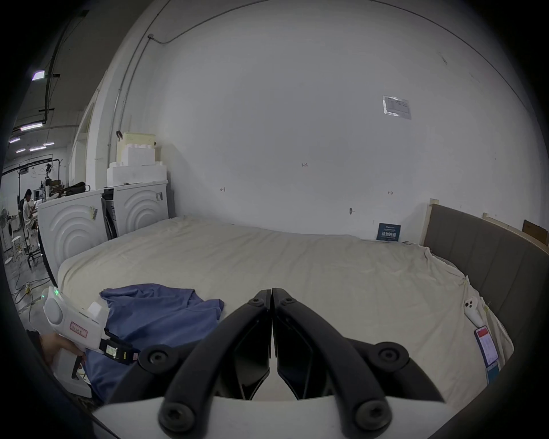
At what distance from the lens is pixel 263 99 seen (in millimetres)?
992

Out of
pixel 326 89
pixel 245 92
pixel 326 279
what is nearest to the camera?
pixel 326 279

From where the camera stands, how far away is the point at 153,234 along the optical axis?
854 millimetres

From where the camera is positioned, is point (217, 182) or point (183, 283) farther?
point (217, 182)

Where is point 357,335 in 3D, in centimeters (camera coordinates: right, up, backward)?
(20.8, -28.9, -30.6)

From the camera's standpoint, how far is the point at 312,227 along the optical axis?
3.664 feet

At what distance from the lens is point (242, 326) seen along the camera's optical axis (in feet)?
0.21

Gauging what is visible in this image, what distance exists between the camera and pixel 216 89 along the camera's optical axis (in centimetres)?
105.8

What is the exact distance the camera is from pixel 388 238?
0.97 metres

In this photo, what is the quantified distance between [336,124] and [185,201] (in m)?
1.45

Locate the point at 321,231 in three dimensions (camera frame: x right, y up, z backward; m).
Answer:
(0.324, -0.079, -1.103)

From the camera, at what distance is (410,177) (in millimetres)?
835

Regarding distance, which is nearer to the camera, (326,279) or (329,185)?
(326,279)

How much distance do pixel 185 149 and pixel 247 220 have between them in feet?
3.00

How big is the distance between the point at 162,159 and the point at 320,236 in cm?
172.5

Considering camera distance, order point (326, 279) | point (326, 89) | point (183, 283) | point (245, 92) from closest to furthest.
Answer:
point (183, 283), point (326, 279), point (326, 89), point (245, 92)

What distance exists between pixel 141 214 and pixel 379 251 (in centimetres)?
172.1

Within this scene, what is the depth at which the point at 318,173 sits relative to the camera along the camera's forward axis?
1.02 metres

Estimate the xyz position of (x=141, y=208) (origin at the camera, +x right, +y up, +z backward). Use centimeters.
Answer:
(-110.2, 9.8, -105.2)

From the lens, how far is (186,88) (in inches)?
44.53

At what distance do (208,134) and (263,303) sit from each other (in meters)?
1.46

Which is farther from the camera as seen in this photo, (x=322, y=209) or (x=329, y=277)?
(x=322, y=209)

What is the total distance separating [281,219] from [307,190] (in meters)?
0.28
